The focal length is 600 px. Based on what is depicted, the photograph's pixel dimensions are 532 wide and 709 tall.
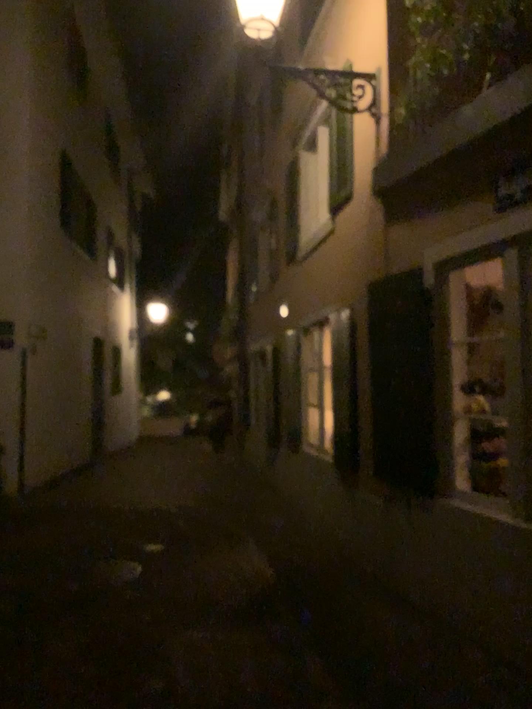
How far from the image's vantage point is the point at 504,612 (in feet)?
10.7

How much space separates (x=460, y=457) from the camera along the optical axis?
393 cm

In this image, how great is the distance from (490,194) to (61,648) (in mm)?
3720

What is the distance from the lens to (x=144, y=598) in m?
4.54

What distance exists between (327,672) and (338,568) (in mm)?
1693

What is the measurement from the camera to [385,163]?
439 centimetres

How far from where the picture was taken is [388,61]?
459 centimetres

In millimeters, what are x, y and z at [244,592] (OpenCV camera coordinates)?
(-161, 1884, 4613)

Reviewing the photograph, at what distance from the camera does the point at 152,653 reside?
357cm

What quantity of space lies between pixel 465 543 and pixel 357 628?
2.96ft

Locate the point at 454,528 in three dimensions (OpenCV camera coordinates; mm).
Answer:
(1156, 1112, 3676)

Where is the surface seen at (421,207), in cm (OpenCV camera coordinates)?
(106, -94, 409)

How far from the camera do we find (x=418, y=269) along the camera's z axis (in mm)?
4156

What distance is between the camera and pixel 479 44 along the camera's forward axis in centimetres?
321

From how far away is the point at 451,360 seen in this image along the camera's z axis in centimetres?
396

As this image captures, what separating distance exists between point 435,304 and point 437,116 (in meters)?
1.19
